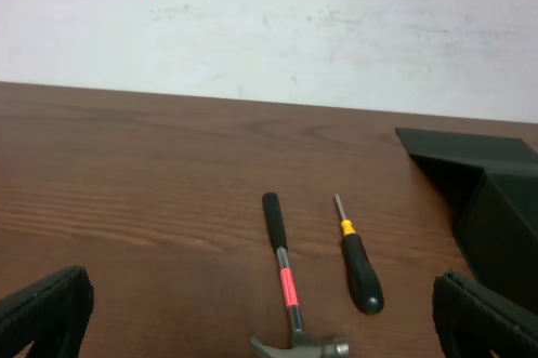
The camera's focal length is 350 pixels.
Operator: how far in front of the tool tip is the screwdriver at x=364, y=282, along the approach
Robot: 13.9 cm
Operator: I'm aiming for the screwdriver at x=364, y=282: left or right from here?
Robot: right
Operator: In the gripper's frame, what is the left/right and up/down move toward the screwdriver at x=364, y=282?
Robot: right 8.0 cm, down 13.7 cm
